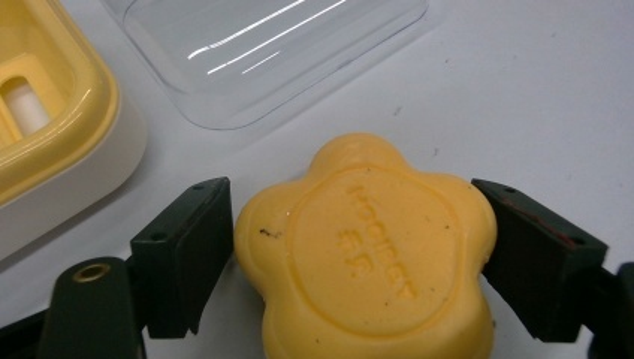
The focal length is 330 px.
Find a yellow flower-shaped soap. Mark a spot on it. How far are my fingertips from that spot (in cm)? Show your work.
Where the fingertips would meet: at (344, 201), depth ≈ 11.4 cm
Yellow flower-shaped soap: at (367, 237), depth ≈ 6.3 cm
Ahead = object depth - fingertip depth = 6.3 - 11.4 = -5.1 cm
Right of the fingertips ≈ 0.0 cm
Down from the fingertips ≈ 0.4 cm
Straight-line distance = √(ahead² + right² + down²) = √((-5.1)² + 0.0² + 0.4²) = 5.1 cm
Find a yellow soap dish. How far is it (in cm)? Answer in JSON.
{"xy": [71, 145], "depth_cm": 8.3}
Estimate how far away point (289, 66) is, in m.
0.14
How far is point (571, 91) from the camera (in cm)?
13.3
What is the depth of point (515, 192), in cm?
8.1
